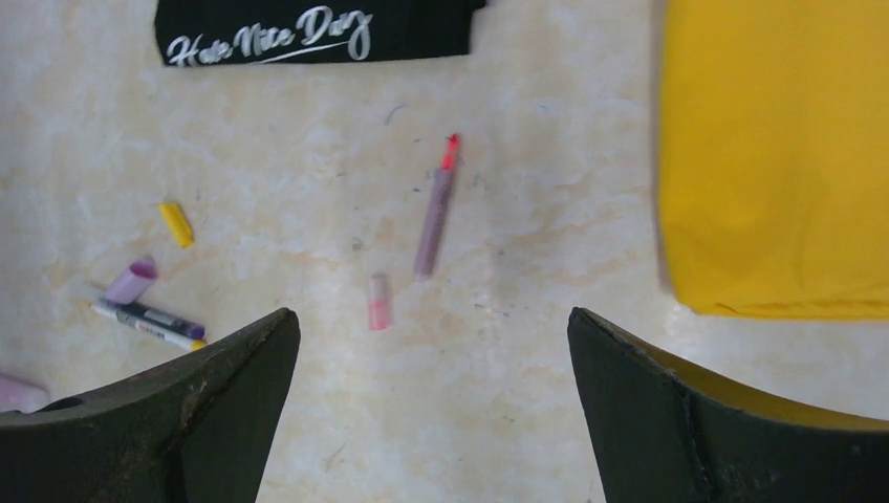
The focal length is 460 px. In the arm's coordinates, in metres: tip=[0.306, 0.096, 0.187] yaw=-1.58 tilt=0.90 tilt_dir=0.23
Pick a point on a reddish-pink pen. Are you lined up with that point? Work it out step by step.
Reddish-pink pen: at (436, 212)
Where the gripper would land if lowered vertically: (509, 284)
Error right in the image: about -0.050 m
Error up in the image: about 0.050 m
Image right, in the arm's axes = (cos(yaw), sin(yaw)) = (cos(-1.58), sin(-1.58)) = (-0.009, -1.000)
Image up, in the arm's axes = (-sin(yaw), cos(yaw)) = (1.000, -0.009)
Move = error right * image right + error up * image up = -0.050 * (-0.009, -1.000) + 0.050 * (1.000, -0.009) = (0.050, 0.050) m
New position = tip + move = (0.306, 0.096) + (0.050, 0.050) = (0.356, 0.146) m
Length of the move = sqrt(0.050^2 + 0.050^2) = 0.071 m
Lined up (within 0.02 m)? 0.071 >= 0.02, so no
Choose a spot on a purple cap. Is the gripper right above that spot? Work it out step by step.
Purple cap: at (137, 278)
Where the gripper would land if lowered vertically: (509, 284)
Error right in the image: about -0.316 m
Error up in the image: about -0.001 m
Image right, in the arm's axes = (cos(yaw), sin(yaw)) = (cos(-1.58), sin(-1.58)) = (-0.009, -1.000)
Image up, in the arm's axes = (-sin(yaw), cos(yaw)) = (1.000, -0.009)
Move = error right * image right + error up * image up = -0.316 * (-0.009, -1.000) + (-0.001) * (1.000, -0.009) = (0.002, 0.316) m
New position = tip + move = (0.306, 0.096) + (0.002, 0.316) = (0.308, 0.412) m
Length of the move = sqrt(0.002^2 + 0.316^2) = 0.316 m
Lined up (within 0.02 m)? 0.316 >= 0.02, so no
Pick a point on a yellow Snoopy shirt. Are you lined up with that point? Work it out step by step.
Yellow Snoopy shirt: at (776, 88)
Where the gripper would land if lowered vertically: (509, 284)
Error right in the image: about 0.149 m
Error up in the image: about 0.110 m
Image right, in the arm's axes = (cos(yaw), sin(yaw)) = (cos(-1.58), sin(-1.58)) = (-0.009, -1.000)
Image up, in the arm's axes = (-sin(yaw), cos(yaw)) = (1.000, -0.009)
Move = error right * image right + error up * image up = 0.149 * (-0.009, -1.000) + 0.110 * (1.000, -0.009) = (0.109, -0.150) m
New position = tip + move = (0.306, 0.096) + (0.109, -0.150) = (0.415, -0.054) m
Length of the move = sqrt(0.109^2 + (-0.150)^2) = 0.185 m
Lined up (within 0.02 m)? 0.185 >= 0.02, so no
